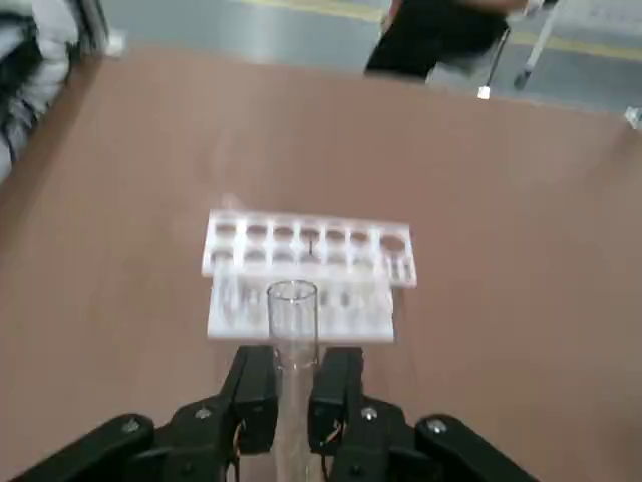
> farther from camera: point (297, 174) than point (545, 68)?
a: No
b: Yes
a
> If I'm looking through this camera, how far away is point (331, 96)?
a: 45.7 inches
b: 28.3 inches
b
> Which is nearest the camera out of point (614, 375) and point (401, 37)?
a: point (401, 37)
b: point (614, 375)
b
